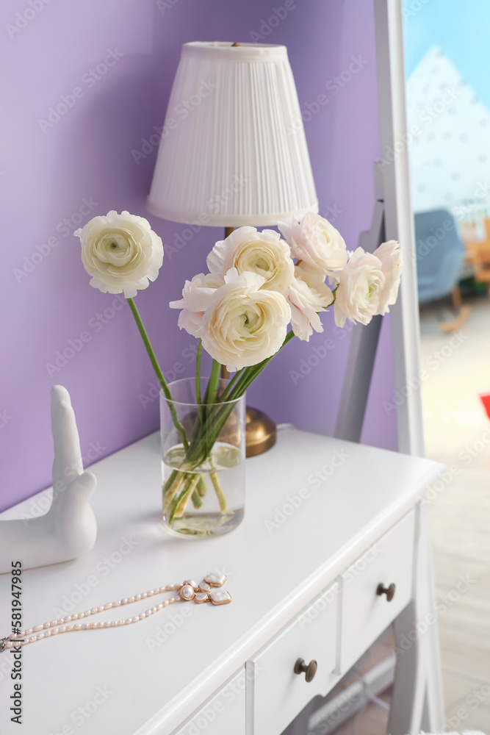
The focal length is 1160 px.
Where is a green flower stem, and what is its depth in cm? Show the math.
Pixel: (159, 372)
Endpoints: (129, 298), (186, 448)
Apparent size = √((186 − 129)² + (448 − 298)²) = 160 px
Actual size ≈ 15.8 cm
Depth = focal length × actual size / apparent size = 1160 × 15.8 / 160 = 114.5 cm
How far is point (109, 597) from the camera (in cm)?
109.6
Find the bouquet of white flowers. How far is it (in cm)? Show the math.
Pixel: (240, 312)
Endpoints: (154, 365), (394, 242)
Apparent size = √((394 − 154)² + (365 − 242)²) = 270 px
Actual size ≈ 24.4 cm
Depth = focal length × actual size / apparent size = 1160 × 24.4 / 270 = 104.8 cm
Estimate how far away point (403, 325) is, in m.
1.494
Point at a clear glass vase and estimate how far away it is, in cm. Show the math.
Pixel: (201, 460)
Endpoints: (200, 381), (206, 535)
Apparent size = √((206 − 200)² + (535 − 381)²) = 154 px
Actual size ≈ 15.6 cm
Depth = focal length × actual size / apparent size = 1160 × 15.6 / 154 = 117.5 cm
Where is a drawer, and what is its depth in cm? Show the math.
Pixel: (366, 584)
Endpoints: (341, 672), (413, 511)
Apparent size = √((413 − 341)² + (672 − 511)²) = 176 px
Actual size ≈ 19.1 cm
Depth = focal length × actual size / apparent size = 1160 × 19.1 / 176 = 125.9 cm
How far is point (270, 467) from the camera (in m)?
1.344
